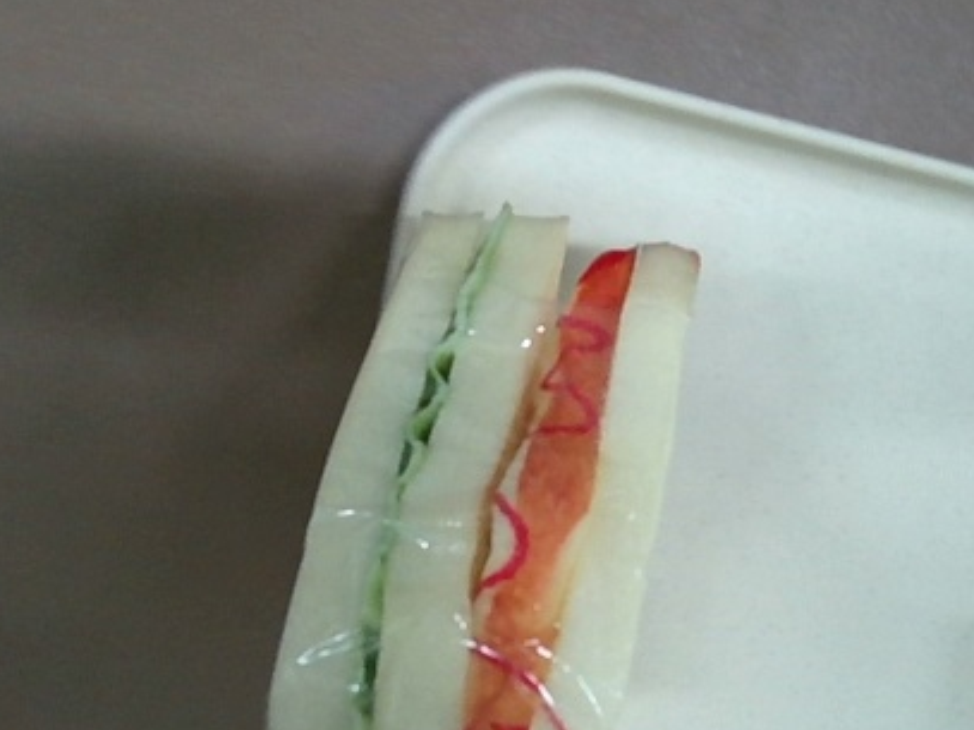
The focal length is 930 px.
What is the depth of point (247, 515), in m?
0.212
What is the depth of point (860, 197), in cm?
20.7
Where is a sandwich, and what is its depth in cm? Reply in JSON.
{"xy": [448, 683], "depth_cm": 11.3}
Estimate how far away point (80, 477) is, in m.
0.207
